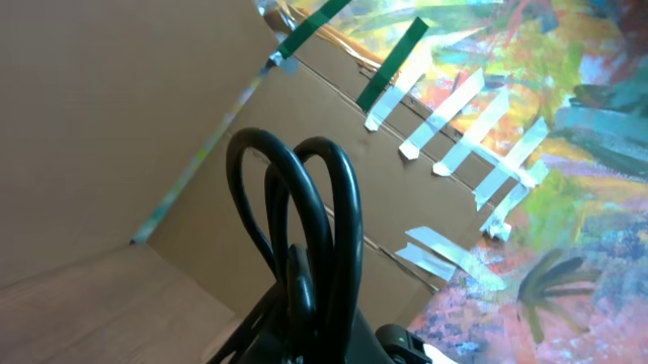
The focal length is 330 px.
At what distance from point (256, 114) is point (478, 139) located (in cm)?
66.9

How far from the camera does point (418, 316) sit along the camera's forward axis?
100.8 centimetres

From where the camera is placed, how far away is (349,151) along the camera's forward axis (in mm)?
992

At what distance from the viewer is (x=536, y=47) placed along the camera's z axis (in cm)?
95.6

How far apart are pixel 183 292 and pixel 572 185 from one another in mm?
1186

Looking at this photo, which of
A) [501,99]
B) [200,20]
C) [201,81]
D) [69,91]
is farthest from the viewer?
[501,99]

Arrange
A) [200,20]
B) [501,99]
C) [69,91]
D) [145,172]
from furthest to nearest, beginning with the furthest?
1. [501,99]
2. [145,172]
3. [200,20]
4. [69,91]

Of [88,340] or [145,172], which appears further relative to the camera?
[145,172]

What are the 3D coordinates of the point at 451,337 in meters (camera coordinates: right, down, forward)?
(0.387, 0.476, 1.003)

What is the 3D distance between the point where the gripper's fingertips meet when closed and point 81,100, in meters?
0.57

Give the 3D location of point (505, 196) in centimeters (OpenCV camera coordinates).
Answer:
(53.8, 4.2, 97.5)

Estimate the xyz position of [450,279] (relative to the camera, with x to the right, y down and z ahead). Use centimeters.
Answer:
(37.8, 29.4, 99.3)

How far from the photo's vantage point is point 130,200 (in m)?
0.82

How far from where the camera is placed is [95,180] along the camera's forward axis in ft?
2.15

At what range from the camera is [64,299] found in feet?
2.22

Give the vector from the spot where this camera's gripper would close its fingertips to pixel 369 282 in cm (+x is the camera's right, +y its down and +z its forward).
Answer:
(13.5, 27.2, 90.9)

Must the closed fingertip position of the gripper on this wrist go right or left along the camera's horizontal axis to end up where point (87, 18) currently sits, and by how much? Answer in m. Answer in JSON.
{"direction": "left", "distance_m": 0.310}

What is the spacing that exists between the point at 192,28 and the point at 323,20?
0.50m

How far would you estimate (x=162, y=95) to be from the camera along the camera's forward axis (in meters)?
0.66

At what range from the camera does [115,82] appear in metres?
0.53

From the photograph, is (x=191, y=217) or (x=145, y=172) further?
(x=191, y=217)

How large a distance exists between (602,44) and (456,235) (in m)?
0.69

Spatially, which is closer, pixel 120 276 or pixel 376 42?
pixel 120 276

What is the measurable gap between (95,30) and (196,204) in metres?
0.65

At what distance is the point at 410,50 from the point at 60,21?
0.84 m

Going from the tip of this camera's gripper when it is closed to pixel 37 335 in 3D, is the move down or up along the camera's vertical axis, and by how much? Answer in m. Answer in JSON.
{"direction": "down", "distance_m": 0.240}

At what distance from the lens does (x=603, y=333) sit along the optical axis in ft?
3.21
